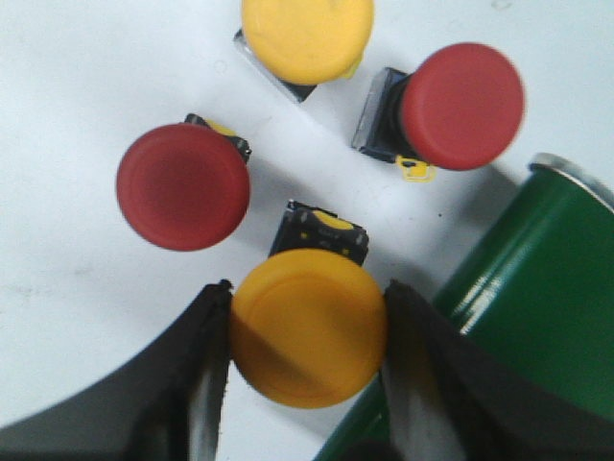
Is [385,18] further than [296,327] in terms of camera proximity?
Yes

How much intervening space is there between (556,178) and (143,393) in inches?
5.89

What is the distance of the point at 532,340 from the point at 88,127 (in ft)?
0.639

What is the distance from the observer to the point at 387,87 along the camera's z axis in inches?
7.46

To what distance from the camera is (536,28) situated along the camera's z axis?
0.731 ft

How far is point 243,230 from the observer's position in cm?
22.1

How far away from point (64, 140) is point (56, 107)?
0.046 feet

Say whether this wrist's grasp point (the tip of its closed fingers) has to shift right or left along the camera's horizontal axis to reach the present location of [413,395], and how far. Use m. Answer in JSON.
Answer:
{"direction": "right", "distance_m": 0.021}

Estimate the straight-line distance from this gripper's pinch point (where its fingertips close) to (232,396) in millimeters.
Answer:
137

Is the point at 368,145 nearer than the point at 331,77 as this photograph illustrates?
No

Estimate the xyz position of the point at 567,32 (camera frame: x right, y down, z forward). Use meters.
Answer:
(0.122, -0.084, 0.225)

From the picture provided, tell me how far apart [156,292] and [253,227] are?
54 millimetres

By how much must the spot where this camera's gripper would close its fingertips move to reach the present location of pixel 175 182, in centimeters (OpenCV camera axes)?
(-3.8, -4.1, 2.1)

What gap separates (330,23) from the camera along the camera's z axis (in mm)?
139

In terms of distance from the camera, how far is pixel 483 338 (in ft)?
0.547

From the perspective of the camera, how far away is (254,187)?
0.716 ft

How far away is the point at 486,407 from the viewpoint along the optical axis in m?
0.063

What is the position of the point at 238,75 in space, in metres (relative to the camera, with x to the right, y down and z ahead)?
(-0.030, -0.059, 0.208)

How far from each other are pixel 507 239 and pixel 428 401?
0.330 feet

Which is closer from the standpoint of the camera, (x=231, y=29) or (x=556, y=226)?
(x=556, y=226)

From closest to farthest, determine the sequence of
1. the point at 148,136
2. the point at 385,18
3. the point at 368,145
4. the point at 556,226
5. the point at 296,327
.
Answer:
the point at 296,327, the point at 148,136, the point at 556,226, the point at 368,145, the point at 385,18

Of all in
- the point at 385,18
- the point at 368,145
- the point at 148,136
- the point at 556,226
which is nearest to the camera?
the point at 148,136

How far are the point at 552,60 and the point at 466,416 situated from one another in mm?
213

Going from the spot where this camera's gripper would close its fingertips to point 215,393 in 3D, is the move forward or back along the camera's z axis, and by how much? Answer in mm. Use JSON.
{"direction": "back", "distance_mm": 22}

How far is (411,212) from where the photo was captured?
230 millimetres

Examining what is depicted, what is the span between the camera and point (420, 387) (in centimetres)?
8.6

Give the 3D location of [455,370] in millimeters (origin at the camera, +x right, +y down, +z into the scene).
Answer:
(23, 25, 75)
